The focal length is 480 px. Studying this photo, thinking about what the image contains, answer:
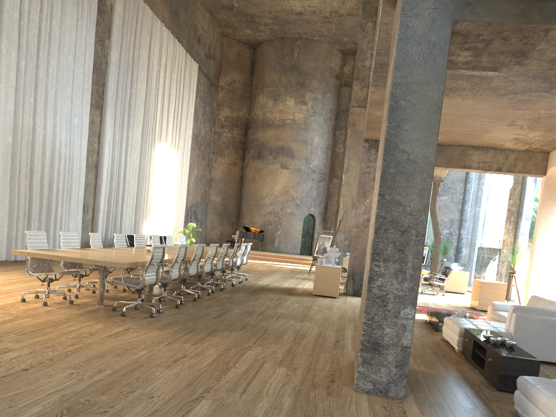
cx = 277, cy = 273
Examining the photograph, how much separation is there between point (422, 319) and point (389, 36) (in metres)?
5.25

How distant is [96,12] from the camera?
1350cm

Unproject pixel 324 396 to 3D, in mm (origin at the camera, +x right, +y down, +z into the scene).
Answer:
(399, 1058, 4101)

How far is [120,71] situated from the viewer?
15.1m

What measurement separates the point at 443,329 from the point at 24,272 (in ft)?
27.4

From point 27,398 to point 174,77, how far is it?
60.3 ft

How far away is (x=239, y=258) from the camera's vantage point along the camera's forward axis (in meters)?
12.2

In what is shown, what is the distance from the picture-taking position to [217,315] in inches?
289

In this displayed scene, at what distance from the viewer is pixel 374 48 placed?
11.4 metres

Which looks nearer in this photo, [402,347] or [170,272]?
[402,347]

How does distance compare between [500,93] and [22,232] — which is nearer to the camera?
[500,93]

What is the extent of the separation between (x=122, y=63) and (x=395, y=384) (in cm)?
1462

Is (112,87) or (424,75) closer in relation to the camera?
(424,75)

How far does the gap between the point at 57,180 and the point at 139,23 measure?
6.84 metres

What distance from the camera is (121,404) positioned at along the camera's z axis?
345cm

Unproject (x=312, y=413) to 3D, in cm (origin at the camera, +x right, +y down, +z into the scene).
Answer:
(26, 108, 367)

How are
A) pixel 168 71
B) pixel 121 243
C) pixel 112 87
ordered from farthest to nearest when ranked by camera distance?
1. pixel 168 71
2. pixel 112 87
3. pixel 121 243

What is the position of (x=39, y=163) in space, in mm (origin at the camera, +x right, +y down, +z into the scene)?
(-5894, -2713, 11785)

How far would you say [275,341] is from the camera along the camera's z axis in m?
5.98

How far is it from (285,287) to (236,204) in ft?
52.3

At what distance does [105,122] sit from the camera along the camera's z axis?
14665 mm

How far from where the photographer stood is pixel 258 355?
5207 mm

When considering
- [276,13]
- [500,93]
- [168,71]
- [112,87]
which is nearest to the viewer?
[500,93]
